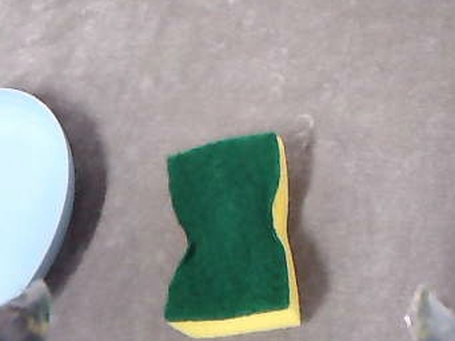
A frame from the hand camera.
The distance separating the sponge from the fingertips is 18cm.
